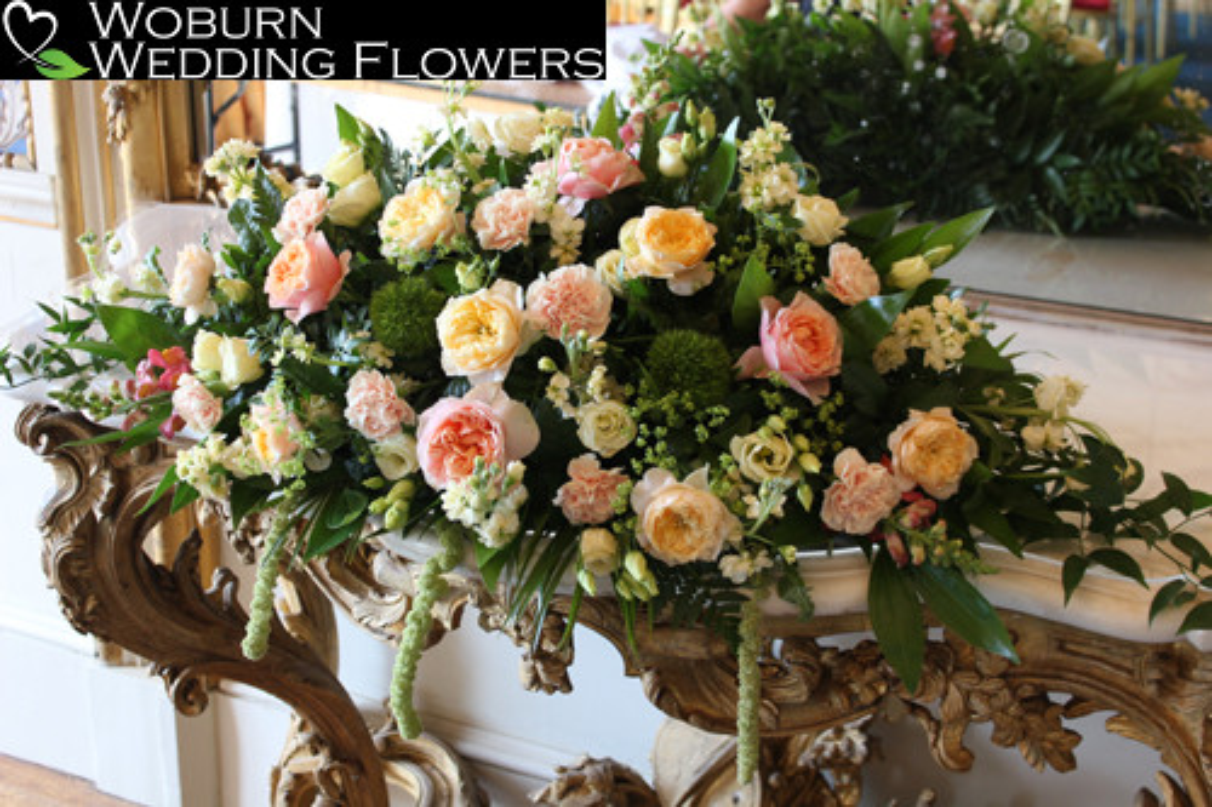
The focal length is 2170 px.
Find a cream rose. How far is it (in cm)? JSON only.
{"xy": [682, 517], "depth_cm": 150.6}
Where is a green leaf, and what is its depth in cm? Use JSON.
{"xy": [898, 619], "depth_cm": 155.4}
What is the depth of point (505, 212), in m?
1.605
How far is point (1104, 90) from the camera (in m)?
2.053
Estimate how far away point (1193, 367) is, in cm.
198.0
